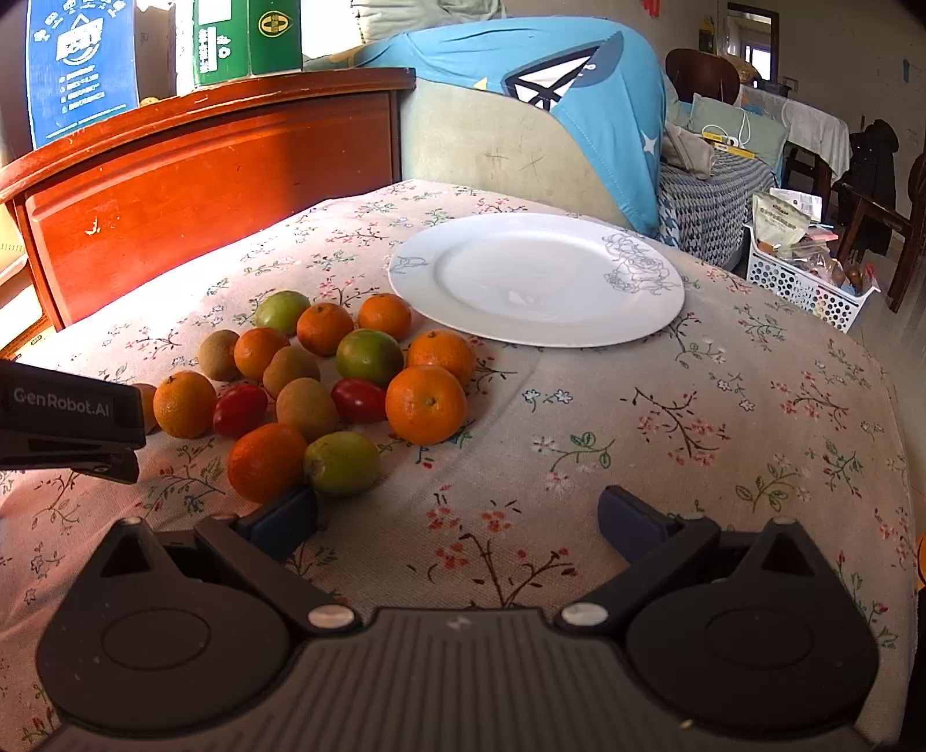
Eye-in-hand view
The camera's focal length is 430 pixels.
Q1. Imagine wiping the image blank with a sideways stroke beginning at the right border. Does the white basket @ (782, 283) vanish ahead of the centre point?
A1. Yes

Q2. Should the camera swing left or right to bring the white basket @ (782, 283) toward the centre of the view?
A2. Right

